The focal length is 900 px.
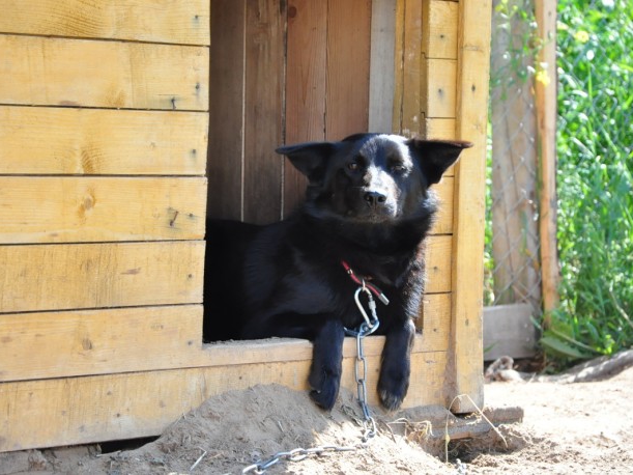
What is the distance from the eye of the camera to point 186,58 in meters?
3.16

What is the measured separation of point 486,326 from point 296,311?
6.37 feet

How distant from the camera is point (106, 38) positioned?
3037 millimetres

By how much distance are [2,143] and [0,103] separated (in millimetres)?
130

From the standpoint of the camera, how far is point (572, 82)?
5821 millimetres

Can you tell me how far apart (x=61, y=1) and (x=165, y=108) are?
486 mm

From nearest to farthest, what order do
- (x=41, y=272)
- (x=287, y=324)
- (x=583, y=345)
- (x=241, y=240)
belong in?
(x=41, y=272), (x=287, y=324), (x=241, y=240), (x=583, y=345)

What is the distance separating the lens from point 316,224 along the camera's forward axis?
3.86 meters

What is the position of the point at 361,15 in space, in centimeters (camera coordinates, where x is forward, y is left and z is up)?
(443, -22, 109)

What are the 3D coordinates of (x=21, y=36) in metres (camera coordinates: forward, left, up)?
(2.91, 0.95, 0.65)

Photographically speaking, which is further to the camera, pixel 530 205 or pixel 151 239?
pixel 530 205

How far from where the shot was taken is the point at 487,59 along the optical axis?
150 inches

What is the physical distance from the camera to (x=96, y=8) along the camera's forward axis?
3.02 metres

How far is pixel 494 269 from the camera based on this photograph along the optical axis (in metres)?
5.48

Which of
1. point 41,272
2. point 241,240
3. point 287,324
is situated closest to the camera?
point 41,272

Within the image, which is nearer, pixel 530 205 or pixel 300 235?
pixel 300 235

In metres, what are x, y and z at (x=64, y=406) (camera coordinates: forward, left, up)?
(3.09, 0.86, -0.58)

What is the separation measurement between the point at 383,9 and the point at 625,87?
232cm

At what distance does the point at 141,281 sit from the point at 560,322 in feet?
10.1

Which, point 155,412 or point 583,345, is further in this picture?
point 583,345

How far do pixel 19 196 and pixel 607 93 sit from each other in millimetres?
4224

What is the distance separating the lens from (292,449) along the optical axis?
3222 mm

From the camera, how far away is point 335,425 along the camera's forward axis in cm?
343
